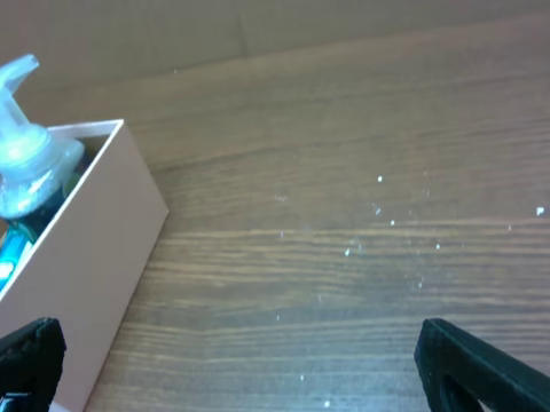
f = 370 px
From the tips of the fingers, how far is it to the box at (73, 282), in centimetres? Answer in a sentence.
The gap from the gripper tips to the box is around 16.8 centimeters.
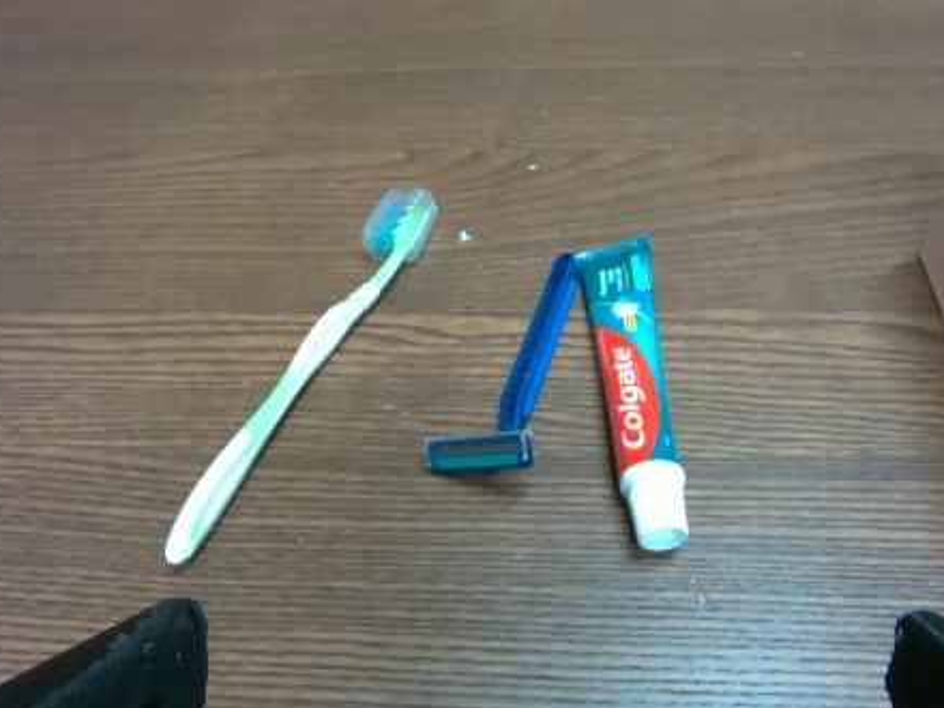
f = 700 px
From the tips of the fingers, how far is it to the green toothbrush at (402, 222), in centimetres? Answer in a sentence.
The gap from the gripper tips to the green toothbrush is around 25.3 centimeters.
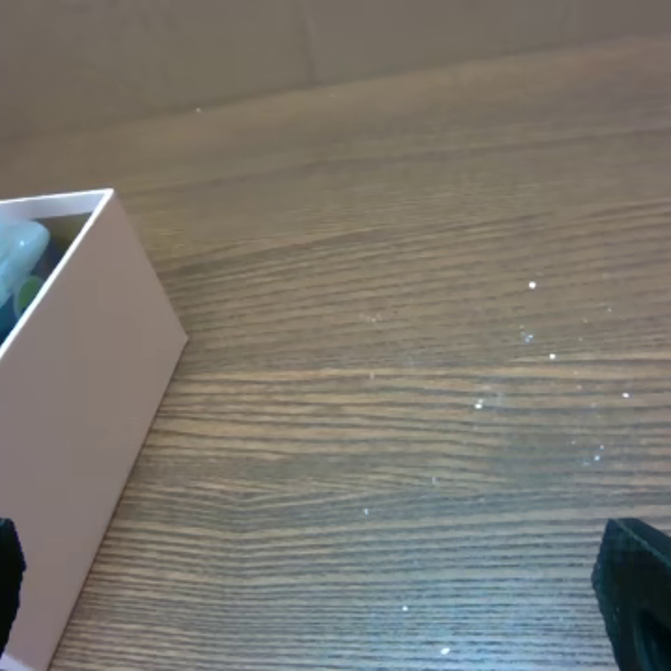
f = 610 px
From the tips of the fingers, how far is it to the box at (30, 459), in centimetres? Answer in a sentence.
The gap from the gripper tips to the box is around 16.8 centimeters.
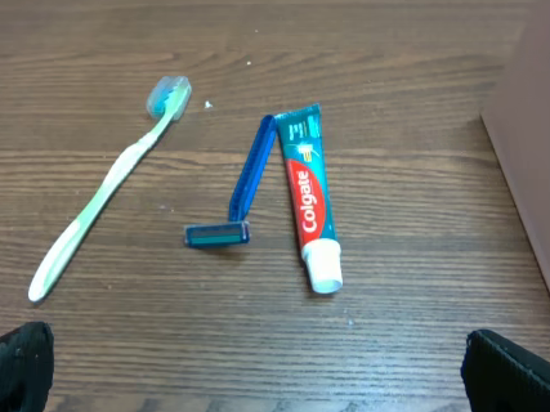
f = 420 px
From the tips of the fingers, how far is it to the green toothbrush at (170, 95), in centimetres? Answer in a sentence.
The gap from the gripper tips to the green toothbrush is around 25.4 centimeters.
